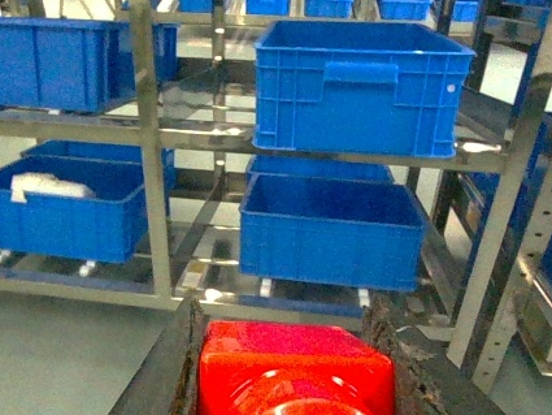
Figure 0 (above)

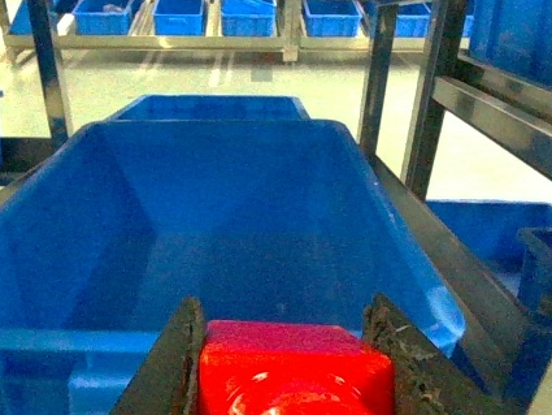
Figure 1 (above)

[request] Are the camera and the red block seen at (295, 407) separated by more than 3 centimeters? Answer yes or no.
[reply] yes
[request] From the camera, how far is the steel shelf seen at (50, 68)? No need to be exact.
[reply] around 101 centimeters
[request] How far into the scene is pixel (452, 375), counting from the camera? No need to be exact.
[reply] around 8 centimeters
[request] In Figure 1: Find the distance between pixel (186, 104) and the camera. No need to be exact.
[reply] around 109 centimeters
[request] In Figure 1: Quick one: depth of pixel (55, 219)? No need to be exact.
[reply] around 50 centimeters
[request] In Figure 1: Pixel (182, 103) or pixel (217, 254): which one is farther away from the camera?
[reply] pixel (182, 103)
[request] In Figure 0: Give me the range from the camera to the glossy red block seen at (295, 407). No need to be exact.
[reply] around 7 centimeters
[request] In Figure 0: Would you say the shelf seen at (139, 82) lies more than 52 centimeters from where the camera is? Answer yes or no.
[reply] yes
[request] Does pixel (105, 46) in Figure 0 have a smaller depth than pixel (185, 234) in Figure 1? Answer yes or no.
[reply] no
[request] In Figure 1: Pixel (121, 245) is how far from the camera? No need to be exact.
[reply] around 68 centimeters
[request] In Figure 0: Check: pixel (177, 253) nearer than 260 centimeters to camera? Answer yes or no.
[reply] yes
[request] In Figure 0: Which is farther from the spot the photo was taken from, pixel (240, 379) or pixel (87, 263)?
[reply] pixel (87, 263)
